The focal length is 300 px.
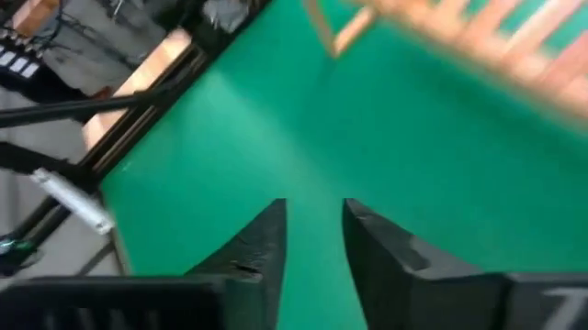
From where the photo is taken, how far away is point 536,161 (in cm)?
29.5

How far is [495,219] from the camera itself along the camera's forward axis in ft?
0.960

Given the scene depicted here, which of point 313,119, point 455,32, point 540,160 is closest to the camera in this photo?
point 455,32

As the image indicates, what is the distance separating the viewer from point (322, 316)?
0.330 metres

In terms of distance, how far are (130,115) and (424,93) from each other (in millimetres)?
566

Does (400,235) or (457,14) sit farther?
(457,14)

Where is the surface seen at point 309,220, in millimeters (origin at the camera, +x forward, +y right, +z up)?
(378, 21, -71)

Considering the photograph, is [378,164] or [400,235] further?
[378,164]

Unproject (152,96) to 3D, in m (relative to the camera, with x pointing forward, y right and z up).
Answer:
(0.588, -0.278, 0.135)

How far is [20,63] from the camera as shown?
1645mm

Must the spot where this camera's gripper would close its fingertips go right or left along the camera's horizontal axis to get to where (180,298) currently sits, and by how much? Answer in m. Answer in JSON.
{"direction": "left", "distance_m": 0.023}

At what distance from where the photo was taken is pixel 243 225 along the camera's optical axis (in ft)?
1.379

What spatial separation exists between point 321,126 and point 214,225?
21.4 centimetres

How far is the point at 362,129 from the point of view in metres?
0.393

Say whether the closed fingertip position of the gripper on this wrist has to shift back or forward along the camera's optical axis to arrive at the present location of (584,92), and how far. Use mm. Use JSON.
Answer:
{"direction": "forward", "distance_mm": 44}

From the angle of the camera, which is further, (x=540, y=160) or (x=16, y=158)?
(x=16, y=158)

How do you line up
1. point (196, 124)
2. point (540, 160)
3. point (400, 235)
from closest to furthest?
point (400, 235) < point (540, 160) < point (196, 124)

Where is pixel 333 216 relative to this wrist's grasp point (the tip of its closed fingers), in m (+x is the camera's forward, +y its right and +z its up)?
(0.256, 0.039, -0.045)

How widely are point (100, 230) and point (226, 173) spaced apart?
0.287m

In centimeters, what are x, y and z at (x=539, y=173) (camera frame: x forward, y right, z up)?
(29.1, 24.4, -0.9)

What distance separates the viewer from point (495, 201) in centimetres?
29.8

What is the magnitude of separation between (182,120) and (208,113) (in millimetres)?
61

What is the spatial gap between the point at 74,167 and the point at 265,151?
0.428 m

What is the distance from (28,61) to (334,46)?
2.047 metres

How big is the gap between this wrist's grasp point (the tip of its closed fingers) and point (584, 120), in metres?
0.152

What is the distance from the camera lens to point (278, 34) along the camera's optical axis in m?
0.525

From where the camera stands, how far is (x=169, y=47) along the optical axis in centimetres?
66.6
